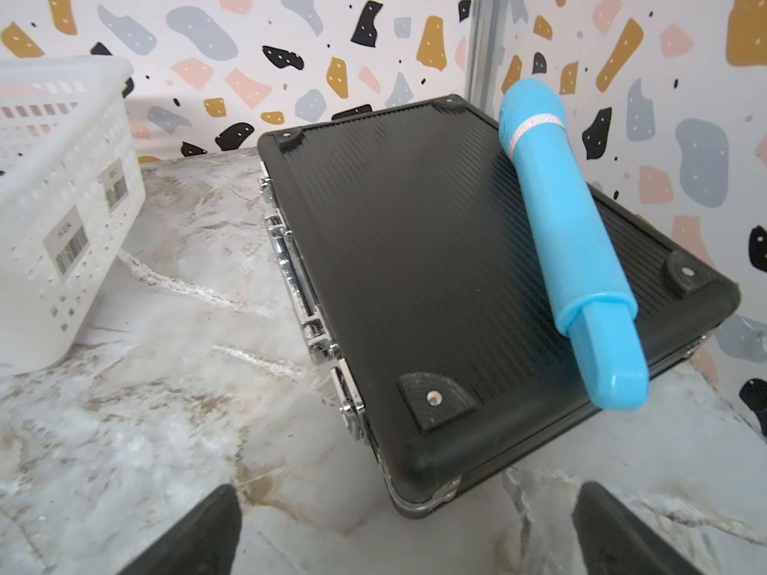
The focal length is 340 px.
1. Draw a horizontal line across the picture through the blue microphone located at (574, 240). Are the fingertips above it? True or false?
False.
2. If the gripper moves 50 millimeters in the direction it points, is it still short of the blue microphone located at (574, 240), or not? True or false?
true
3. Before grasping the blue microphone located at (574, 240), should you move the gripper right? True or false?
true
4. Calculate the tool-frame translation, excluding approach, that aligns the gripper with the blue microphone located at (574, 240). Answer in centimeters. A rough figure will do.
The in-plane displacement from the gripper axis to the blue microphone located at (574, 240) amounts to 7 centimeters right and 4 centimeters up.
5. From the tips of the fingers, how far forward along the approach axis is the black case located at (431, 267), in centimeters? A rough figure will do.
Around 11 centimeters forward.
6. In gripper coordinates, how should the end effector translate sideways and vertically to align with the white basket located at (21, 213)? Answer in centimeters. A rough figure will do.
The alignment correction needed for the white basket located at (21, 213) in the gripper's frame is 20 centimeters left and 5 centimeters up.
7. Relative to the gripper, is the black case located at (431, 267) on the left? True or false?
false
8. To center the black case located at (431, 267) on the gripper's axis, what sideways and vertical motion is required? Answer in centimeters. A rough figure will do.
Aligning the claw with the black case located at (431, 267) in the tool frame takes 1 centimeter right and 2 centimeters up.
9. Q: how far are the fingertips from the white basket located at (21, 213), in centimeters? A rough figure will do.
The white basket located at (21, 213) is 23 centimeters away.
